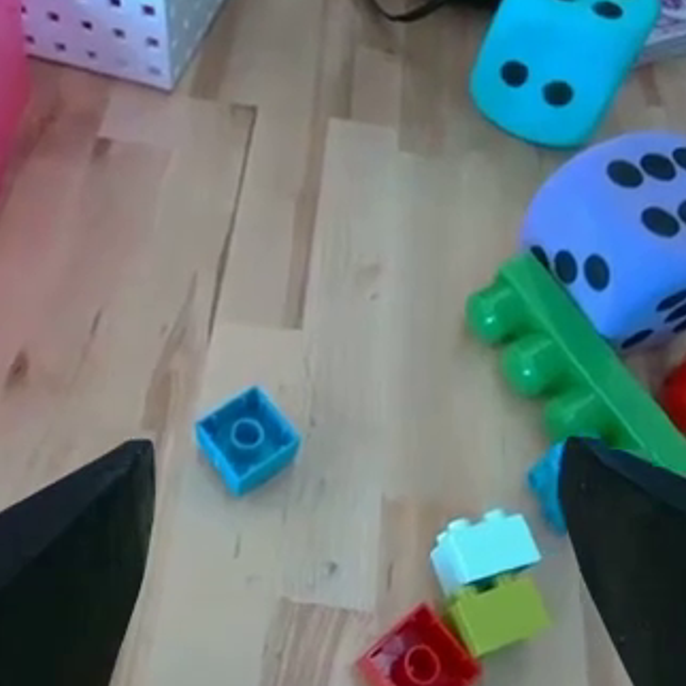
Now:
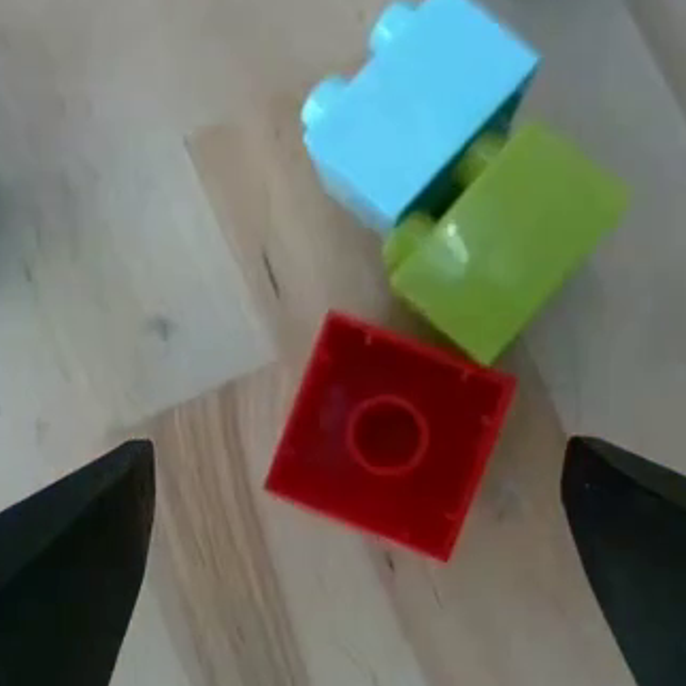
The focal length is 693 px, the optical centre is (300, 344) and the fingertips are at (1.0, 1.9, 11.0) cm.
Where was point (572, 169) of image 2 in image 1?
[536, 603]
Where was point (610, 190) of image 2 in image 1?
[546, 619]
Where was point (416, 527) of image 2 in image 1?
out of view
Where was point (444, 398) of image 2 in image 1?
[451, 662]
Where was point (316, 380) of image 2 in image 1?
[403, 626]
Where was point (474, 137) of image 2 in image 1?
[505, 571]
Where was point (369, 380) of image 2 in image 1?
[425, 637]
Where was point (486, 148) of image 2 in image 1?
[508, 577]
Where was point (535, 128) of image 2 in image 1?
[528, 582]
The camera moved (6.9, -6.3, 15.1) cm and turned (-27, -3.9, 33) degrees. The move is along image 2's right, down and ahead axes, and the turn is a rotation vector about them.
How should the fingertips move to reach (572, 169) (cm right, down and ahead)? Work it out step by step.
Same point in image 1: (536, 603)
Lens distortion: small
Without the rotation = (536, 603) rotated by (27, 3.9, -33) degrees = (597, 100)
Shift in y = 100 − 169 = -69 px
Pixels from centre = 100 − 344 = -244 px
Depth = (focal length × move down − pixels from centre × move ahead) ÷ shift = (693 × (-6.3) − (-244) × 15.1) ÷ (-69) = (-4365.9 − (-3684.4)) ÷ (-69) = -681.5 ÷ (-69) = 9.9 cm
Right of the camera = (x − centre x) × depth ÷ focal length = (572 − 300) × 9.9 ÷ 693 = 3.9 cm
Down from the camera = (y − centre y) × depth ÷ focal length = (169 − 344) × 9.9 ÷ 693 = -2.5 cm
From the fingertips = (right, down, depth) − fingertips = (3.9, -2.5, 9.9) − (1.0, 1.9, 11.0) = (2.9, -4.4, -1.1) cm
Between the fingers? no
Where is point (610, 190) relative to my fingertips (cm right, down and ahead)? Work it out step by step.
Same point in image 1: (546, 619)
Lens distortion: small
Without the rotation = (546, 619) rotated by (27, 3.9, -33) degrees = (612, 108)
Shift in y = 108 − 190 = -82 px
Pixels from centre = 108 − 344 = -236 px
Depth = (focal length × move down − pixels from centre × move ahead) ÷ shift = (693 × (-6.3) − (-236) × 15.1) ÷ (-82) = (-4365.9 − (-3563.6)) ÷ (-82) = -802.3 ÷ (-82) = 9.8 cm
Right of the camera = (x − centre x) × depth ÷ focal length = (610 − 300) × 9.8 ÷ 693 = 4.4 cm
Down from the camera = (y − centre y) × depth ÷ focal length = (190 − 344) × 9.8 ÷ 693 = -2.2 cm
From the fingertips = (right, down, depth) − fingertips = (4.4, -2.2, 9.8) − (1.0, 1.9, 11.0) = (3.4, -4.1, -1.2) cm
Between the fingers? no
